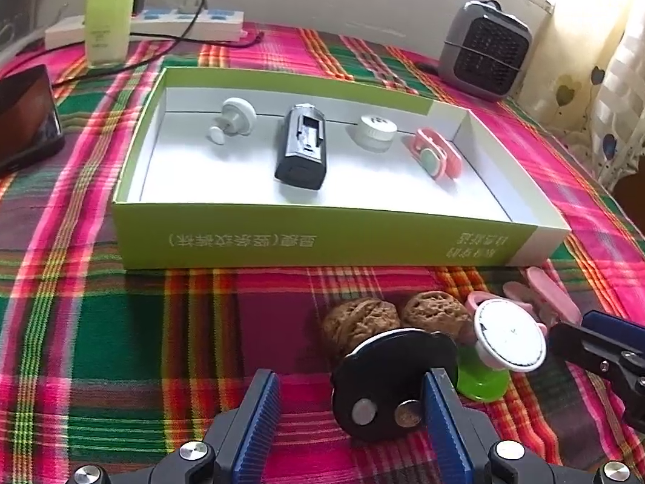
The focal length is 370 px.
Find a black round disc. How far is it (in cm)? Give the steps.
Position in the image: (392, 393)
Edges: (347, 433), (429, 332)
Size in the image = √((429 − 347)² + (433 − 332)²) = 130 px
Real size ≈ 4.2 cm
Depth = focal length × real size ÷ size in the image = 370 × 4.2 ÷ 130 = 12.0 cm
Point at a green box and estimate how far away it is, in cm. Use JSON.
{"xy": [326, 238], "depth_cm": 15.4}
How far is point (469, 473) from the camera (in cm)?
7.1
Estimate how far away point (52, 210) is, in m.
0.14
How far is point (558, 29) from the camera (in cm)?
56.2
